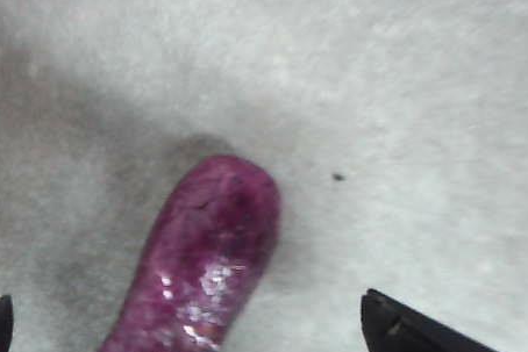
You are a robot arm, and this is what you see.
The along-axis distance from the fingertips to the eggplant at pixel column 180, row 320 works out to twenty-three millimetres.
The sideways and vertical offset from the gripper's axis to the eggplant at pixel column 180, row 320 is two millimetres left and eighteen millimetres down.
